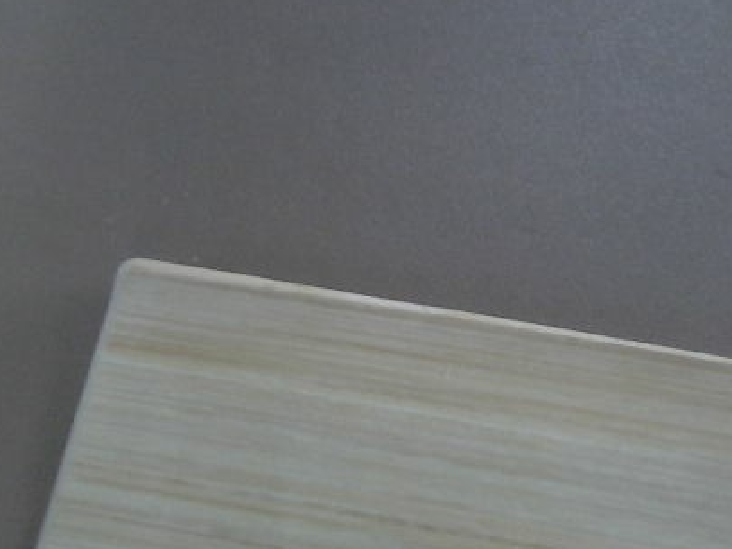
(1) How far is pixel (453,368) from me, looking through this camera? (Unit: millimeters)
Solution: 164 mm
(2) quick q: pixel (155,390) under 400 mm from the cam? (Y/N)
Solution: Y
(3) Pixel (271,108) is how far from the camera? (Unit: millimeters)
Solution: 201 mm
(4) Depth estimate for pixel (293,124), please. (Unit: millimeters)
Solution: 200 mm
